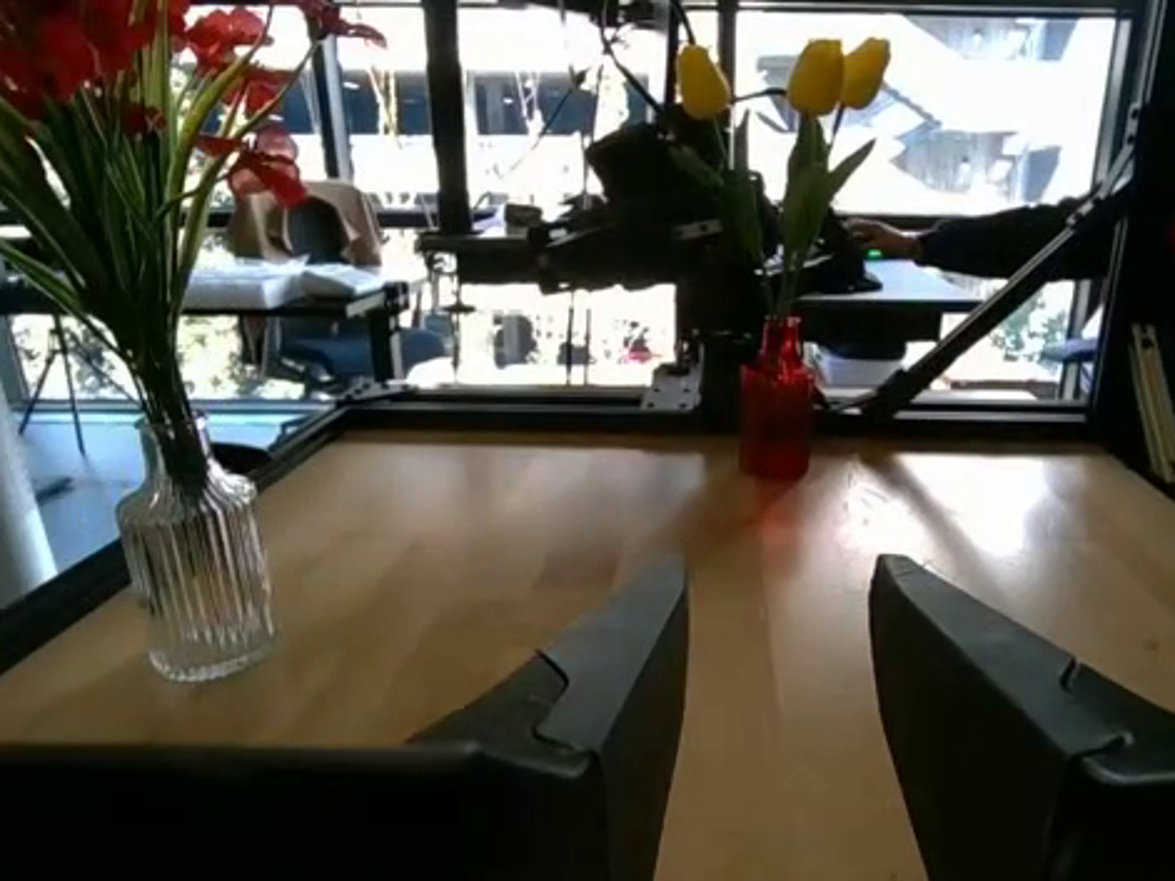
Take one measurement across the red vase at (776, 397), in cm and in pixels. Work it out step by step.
Physical span: about 5.9 cm
Opposite edges: (741, 396), (813, 399)
Span in the image = sqrt((813 - 741)^2 + (399 - 396)^2) = 72 px
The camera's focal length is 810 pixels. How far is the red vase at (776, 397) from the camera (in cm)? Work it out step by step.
Distance = focal length * physical span / span in the image = 810 * 5.9 / 72 = 66.4 cm
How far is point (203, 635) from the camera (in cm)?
38.7
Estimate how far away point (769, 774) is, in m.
0.34
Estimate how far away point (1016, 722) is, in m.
0.06
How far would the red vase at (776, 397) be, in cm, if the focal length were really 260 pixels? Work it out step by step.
Distance = focal length * physical span / span in the image = 260 * 5.9 / 72 = 21.3 cm
